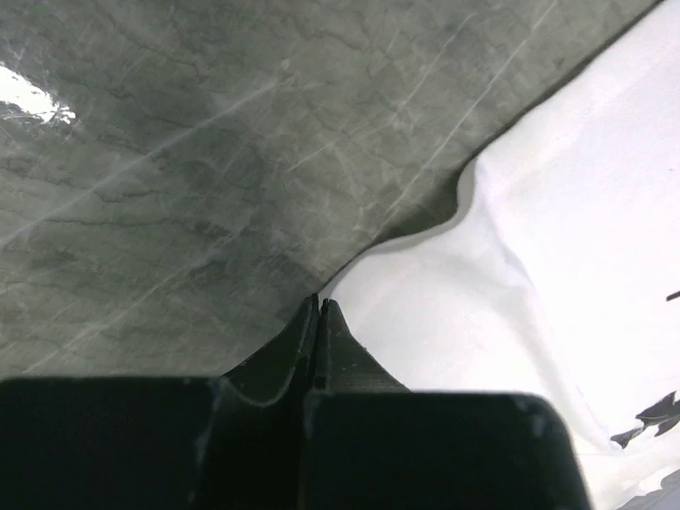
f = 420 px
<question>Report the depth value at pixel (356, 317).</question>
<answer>17.0 centimeters</answer>
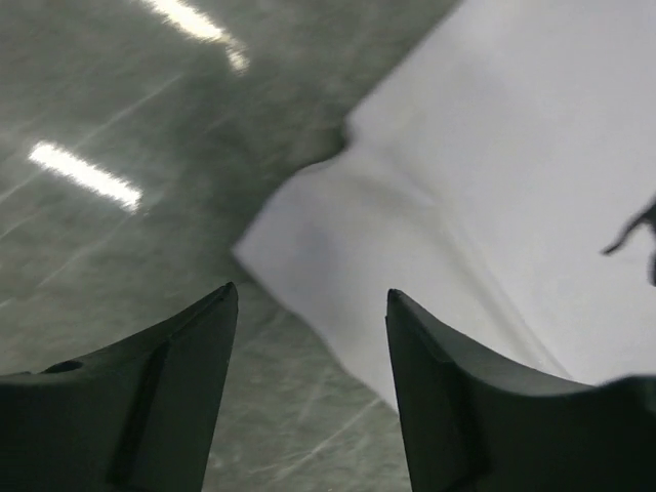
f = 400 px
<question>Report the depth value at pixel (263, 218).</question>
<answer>20.5 centimeters</answer>
